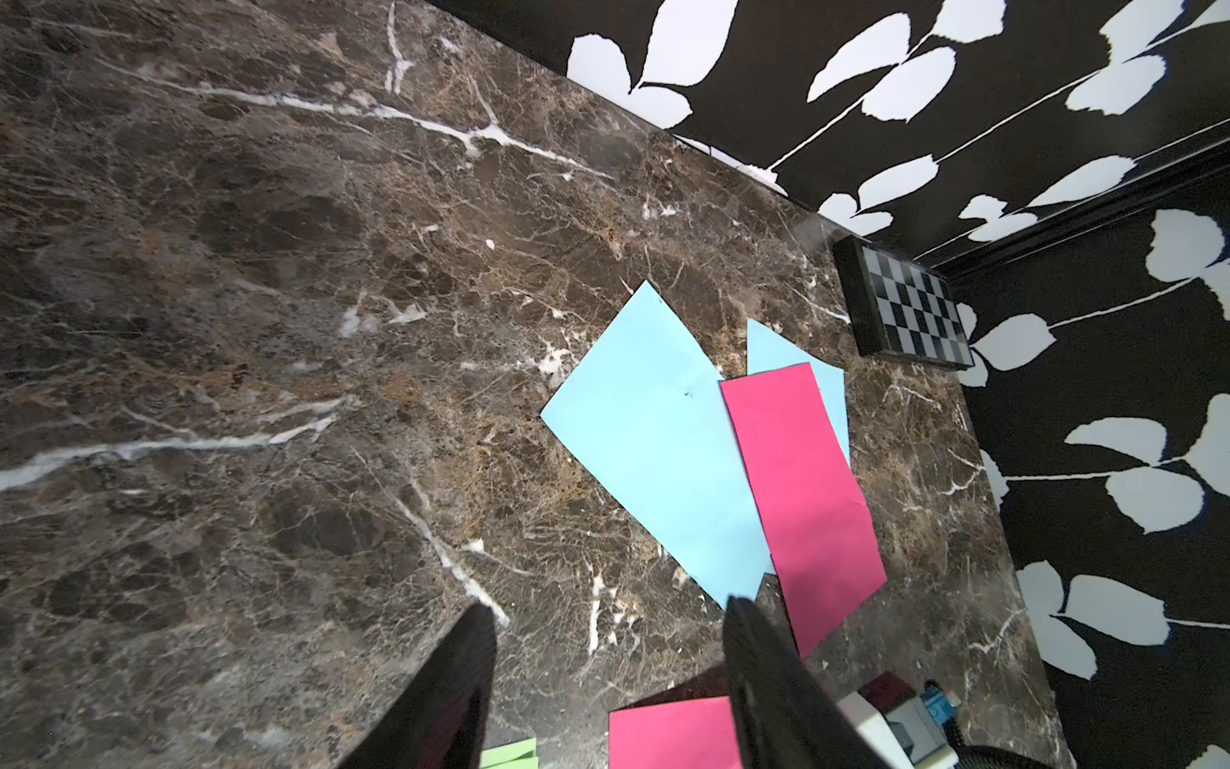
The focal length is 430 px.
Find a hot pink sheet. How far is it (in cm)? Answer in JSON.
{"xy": [804, 487], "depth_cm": 38.9}
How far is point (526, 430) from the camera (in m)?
0.261
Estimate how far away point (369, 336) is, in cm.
22.8
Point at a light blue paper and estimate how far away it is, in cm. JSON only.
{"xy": [638, 418], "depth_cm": 31.0}
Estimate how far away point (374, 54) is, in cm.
27.4
